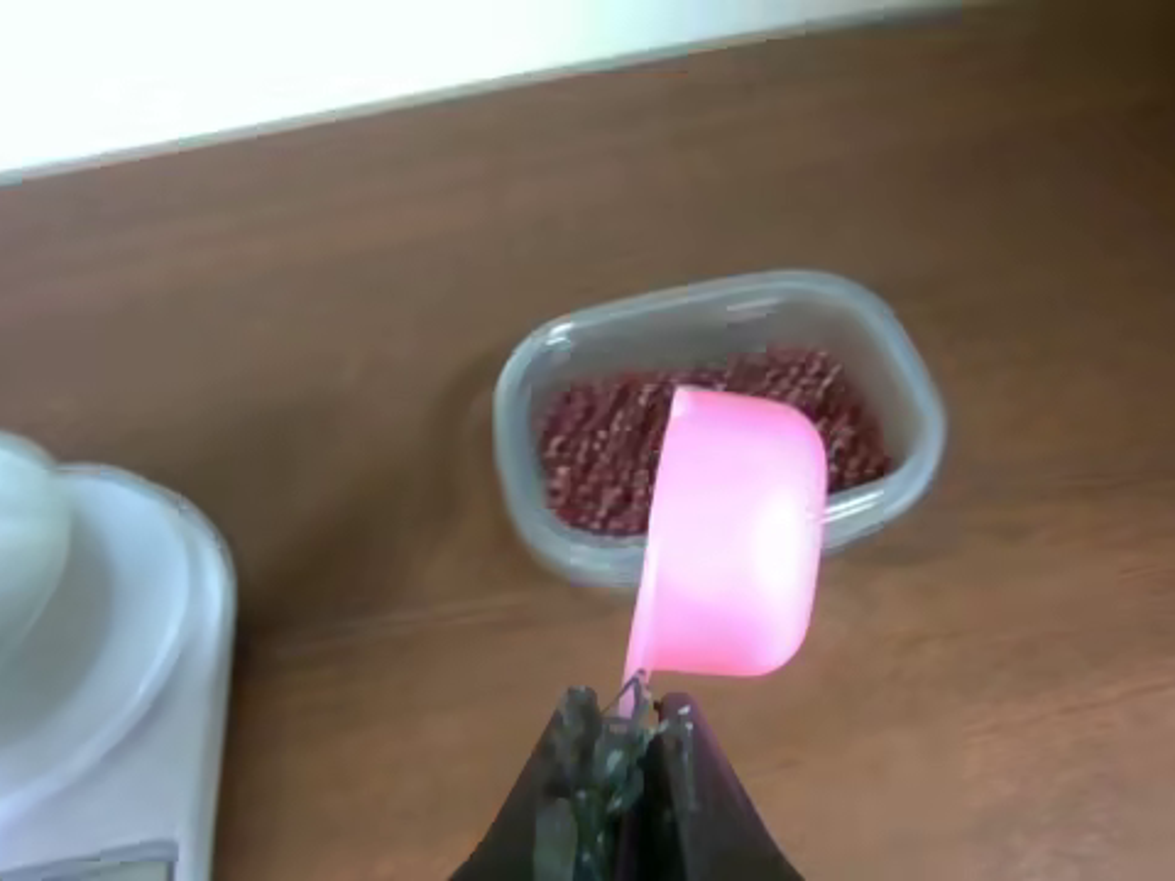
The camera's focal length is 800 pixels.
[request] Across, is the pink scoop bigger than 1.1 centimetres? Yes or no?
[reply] Yes.
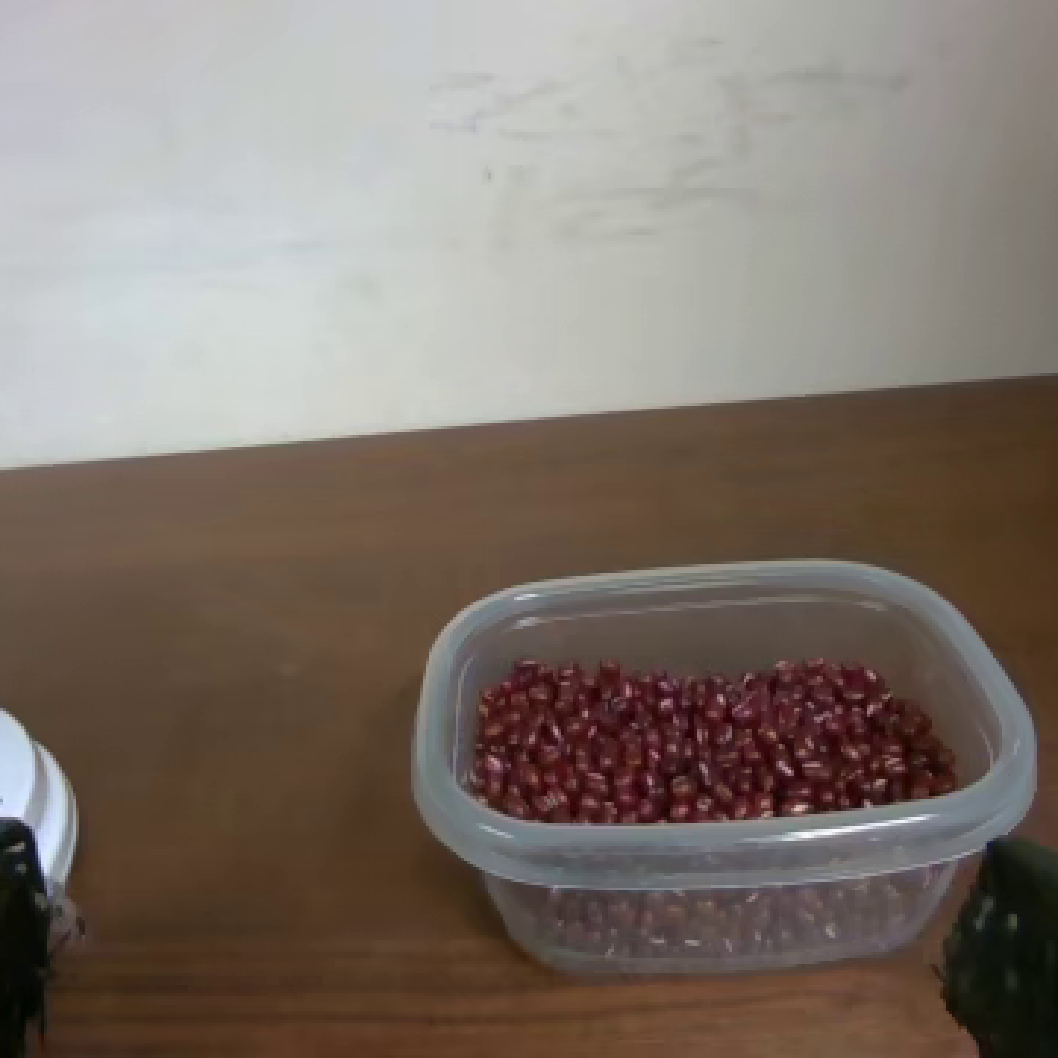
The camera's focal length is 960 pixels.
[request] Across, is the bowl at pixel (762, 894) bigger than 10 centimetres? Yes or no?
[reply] Yes.
